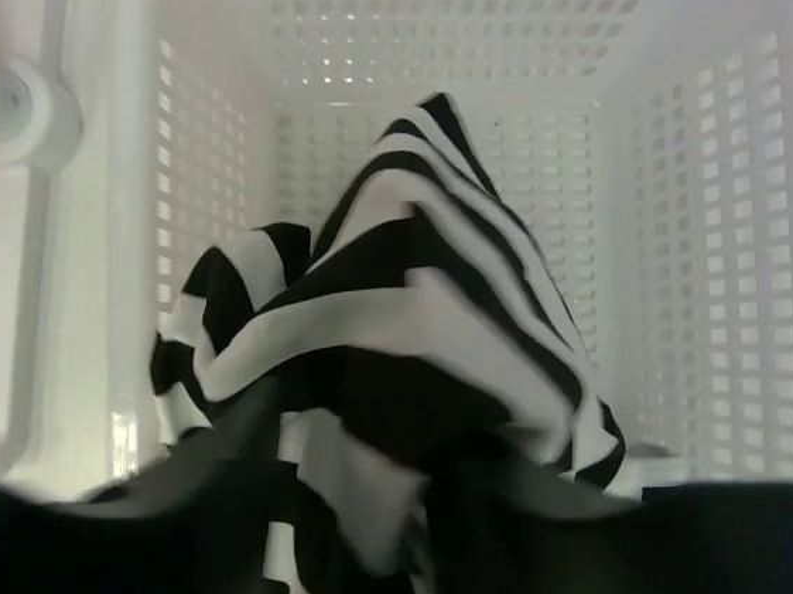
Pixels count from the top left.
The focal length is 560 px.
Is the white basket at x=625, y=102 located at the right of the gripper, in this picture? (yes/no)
Yes

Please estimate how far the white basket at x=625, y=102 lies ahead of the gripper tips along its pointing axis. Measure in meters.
Still 0.188 m.

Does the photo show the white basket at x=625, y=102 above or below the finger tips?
The white basket at x=625, y=102 appears above the finger tips in the photo.

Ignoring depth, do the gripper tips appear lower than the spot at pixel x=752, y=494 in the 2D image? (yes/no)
No.

